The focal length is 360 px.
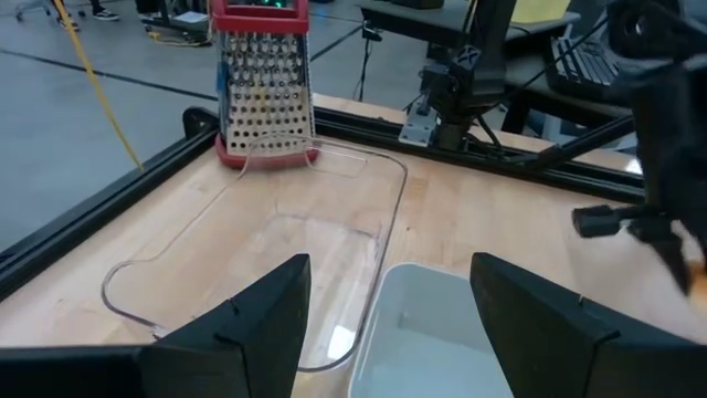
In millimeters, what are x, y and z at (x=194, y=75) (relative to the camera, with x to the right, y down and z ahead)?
(-1429, -1124, 3149)

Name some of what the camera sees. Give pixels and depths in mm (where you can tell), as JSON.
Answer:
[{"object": "clear shallow tray", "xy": [254, 239]}, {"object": "red-topped metal grater", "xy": [262, 82], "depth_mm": 460}, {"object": "white bin", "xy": [430, 331], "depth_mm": 332}]

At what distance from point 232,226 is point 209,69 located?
3.375 m

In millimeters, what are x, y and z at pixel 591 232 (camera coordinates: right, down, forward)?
(229, 29, 346)

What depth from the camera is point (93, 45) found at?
352.6 centimetres

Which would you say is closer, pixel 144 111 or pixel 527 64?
pixel 527 64

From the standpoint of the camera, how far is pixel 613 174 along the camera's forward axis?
57.6 centimetres

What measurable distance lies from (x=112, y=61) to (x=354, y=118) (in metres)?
3.605

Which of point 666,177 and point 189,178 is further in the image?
point 189,178

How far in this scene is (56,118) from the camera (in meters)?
2.325

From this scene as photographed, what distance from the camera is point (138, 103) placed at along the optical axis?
2.624 metres

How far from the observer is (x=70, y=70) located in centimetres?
299.1

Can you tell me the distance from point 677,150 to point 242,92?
45.1 cm

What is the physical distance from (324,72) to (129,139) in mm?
1687

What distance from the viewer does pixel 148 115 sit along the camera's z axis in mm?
2482

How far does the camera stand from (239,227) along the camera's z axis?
1.409ft

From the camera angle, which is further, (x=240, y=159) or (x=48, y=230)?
(x=240, y=159)

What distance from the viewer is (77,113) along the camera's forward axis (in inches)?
94.80
